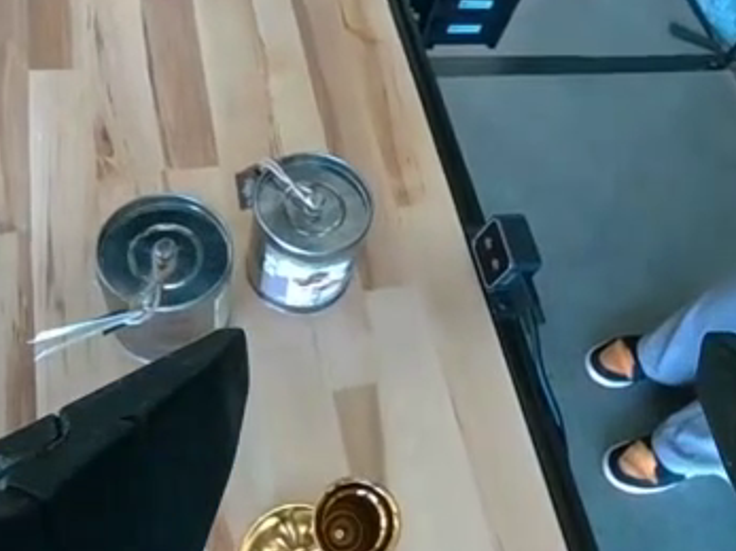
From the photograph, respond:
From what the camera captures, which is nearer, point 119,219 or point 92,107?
point 119,219

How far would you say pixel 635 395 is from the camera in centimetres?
153.0

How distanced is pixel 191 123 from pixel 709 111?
6.348ft

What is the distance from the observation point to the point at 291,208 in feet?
1.432

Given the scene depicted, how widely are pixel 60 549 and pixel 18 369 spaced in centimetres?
42.8

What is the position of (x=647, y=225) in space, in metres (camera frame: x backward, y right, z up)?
(-1.768, 0.741, 0.132)

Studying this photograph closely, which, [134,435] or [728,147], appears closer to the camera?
[134,435]

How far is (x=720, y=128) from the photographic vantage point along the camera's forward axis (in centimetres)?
200.9

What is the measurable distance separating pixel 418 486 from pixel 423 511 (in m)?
0.016

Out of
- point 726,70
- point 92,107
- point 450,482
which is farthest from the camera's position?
point 726,70

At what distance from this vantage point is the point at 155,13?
1.965ft

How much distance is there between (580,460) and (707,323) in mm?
418

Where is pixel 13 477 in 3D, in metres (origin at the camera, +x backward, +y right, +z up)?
(-0.066, -0.033, -0.019)

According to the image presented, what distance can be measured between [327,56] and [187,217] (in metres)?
0.268

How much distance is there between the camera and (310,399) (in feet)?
1.556

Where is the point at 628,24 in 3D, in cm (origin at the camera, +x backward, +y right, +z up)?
(-214.1, 84.4, 81.2)

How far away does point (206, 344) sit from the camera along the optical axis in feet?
0.337

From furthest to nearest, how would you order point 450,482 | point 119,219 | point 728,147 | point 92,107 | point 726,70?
point 726,70, point 728,147, point 92,107, point 450,482, point 119,219

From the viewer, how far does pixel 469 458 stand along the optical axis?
478 millimetres

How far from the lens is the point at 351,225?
44.0 centimetres

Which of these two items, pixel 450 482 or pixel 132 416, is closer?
pixel 132 416

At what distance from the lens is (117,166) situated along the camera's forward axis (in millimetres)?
524

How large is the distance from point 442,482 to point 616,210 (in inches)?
57.75
